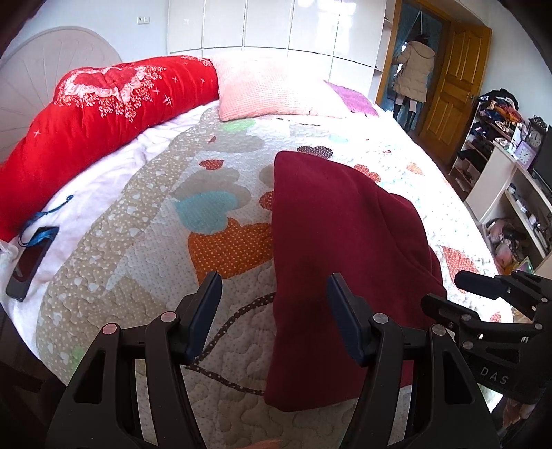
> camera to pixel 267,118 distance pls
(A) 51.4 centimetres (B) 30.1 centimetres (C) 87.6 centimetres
A
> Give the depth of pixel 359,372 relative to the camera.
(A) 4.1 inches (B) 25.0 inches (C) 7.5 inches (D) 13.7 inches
A
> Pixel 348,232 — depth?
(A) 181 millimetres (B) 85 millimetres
A
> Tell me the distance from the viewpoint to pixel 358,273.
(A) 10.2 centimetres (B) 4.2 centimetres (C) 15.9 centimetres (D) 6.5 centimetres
C
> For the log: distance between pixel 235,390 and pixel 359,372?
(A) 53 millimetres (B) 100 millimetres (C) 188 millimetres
B
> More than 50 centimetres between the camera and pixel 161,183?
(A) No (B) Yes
A
